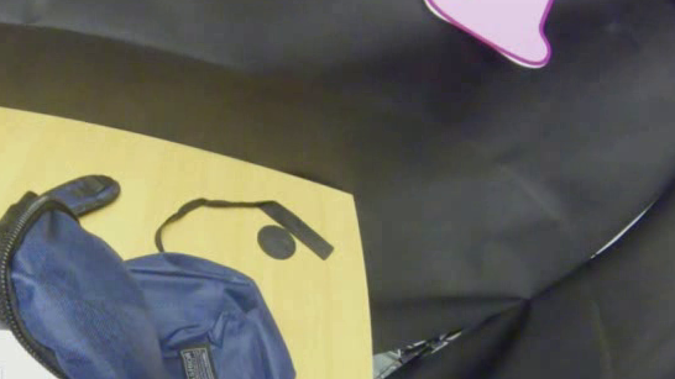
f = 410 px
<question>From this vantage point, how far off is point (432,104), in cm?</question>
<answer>50.7 cm</answer>
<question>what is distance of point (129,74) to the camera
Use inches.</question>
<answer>18.2 in</answer>
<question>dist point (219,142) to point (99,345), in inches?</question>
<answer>20.5 in</answer>
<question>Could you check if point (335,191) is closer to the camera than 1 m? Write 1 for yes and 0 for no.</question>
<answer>1</answer>
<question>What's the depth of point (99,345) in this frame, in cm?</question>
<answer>9.3 cm</answer>
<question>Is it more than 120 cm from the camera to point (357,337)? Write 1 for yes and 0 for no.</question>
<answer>0</answer>
